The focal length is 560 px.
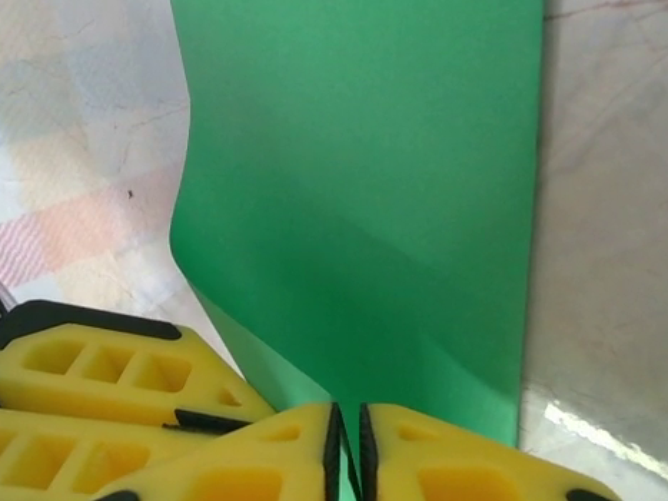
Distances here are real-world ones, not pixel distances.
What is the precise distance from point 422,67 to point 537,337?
0.046m

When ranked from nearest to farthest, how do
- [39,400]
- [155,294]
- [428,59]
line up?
1. [428,59]
2. [39,400]
3. [155,294]

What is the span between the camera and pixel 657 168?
0.216 feet

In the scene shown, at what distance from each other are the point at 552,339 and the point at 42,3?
195 mm

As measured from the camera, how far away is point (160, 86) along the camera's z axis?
0.149 meters

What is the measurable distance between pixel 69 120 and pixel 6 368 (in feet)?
0.433

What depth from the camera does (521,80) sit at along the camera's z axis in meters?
0.074

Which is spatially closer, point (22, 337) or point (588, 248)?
point (588, 248)

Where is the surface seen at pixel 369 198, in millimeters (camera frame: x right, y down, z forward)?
(7, -10, 105)

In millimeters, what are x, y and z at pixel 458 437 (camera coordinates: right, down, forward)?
(17, 25, 77)

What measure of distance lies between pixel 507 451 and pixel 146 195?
0.150m

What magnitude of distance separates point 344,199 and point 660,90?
6.1 cm

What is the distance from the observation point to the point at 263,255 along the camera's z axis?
0.142 m

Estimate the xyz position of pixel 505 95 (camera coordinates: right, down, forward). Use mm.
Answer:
(24, -21, 76)

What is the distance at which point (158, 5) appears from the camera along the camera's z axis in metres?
0.134

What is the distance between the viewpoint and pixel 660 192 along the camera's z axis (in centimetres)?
6.7

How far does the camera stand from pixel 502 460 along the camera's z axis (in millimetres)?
71

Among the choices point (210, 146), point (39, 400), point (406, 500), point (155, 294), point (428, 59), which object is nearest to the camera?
point (406, 500)

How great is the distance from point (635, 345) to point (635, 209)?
20 mm

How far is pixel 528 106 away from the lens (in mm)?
74

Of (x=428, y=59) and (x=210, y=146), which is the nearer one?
(x=428, y=59)

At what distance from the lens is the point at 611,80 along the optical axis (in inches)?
2.58
